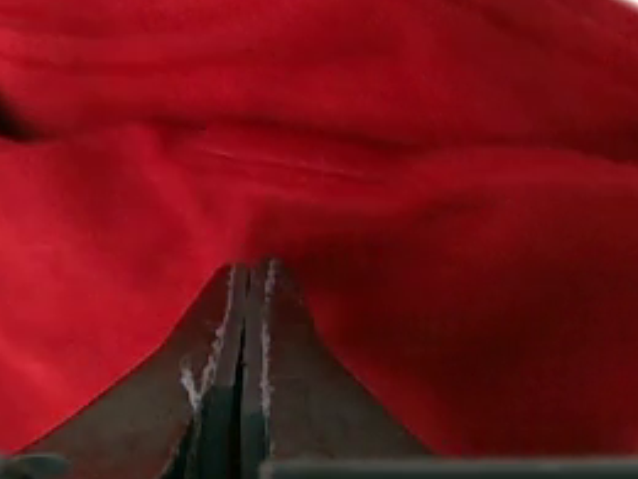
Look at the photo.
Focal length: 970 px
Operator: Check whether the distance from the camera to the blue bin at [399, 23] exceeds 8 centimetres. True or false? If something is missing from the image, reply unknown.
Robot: unknown
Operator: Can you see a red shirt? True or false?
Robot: True.
